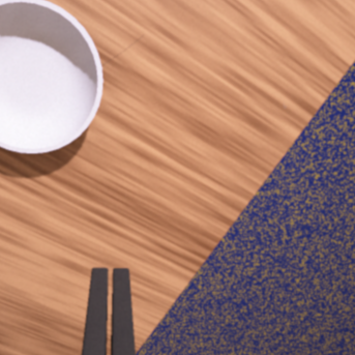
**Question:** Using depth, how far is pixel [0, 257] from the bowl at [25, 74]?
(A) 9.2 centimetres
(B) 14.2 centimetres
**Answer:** B

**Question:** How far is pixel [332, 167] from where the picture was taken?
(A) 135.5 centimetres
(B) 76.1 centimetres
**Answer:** A

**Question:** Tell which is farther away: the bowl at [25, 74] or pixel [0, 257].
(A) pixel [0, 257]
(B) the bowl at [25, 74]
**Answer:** A

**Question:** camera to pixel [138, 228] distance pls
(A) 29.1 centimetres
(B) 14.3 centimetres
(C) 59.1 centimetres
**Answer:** A

